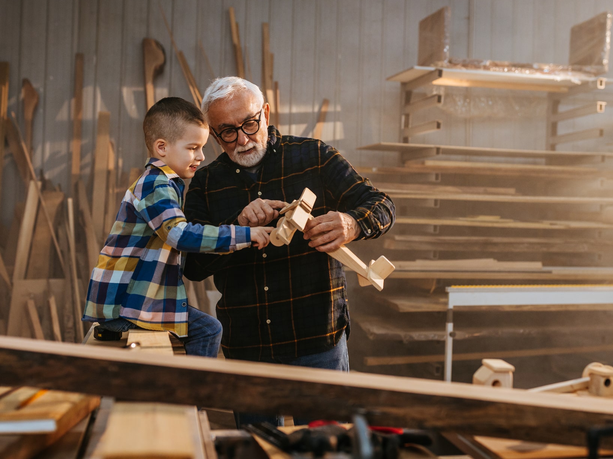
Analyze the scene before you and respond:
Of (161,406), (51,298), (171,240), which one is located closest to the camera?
(161,406)

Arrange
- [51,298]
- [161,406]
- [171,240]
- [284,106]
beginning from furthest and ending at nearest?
1. [284,106]
2. [51,298]
3. [171,240]
4. [161,406]

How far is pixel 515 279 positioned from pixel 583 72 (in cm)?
172

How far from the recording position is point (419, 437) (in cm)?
113

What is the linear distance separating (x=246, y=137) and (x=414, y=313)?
9.53 feet

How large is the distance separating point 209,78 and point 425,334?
2.65 meters

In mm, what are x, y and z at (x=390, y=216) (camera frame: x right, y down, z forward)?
(293, -45, 1911)

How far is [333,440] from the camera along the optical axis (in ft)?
3.29

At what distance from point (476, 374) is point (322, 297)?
2.21 feet

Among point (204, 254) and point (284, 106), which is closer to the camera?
point (204, 254)

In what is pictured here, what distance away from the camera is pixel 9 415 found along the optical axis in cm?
90

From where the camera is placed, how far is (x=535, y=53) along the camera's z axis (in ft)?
17.0

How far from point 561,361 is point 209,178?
424cm

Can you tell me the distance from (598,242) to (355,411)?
14.0 ft

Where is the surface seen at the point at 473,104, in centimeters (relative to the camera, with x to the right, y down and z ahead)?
(150, -112, 494)

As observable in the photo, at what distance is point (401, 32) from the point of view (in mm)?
4865

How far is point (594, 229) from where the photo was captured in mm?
4677

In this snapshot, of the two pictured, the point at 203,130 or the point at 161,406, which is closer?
the point at 161,406

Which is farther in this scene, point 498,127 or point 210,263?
point 498,127

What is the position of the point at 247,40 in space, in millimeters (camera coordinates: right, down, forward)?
(-494, -1572, 4491)

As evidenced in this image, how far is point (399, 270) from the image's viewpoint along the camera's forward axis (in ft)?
13.2

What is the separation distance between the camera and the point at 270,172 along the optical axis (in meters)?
2.00

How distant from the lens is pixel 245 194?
200 cm
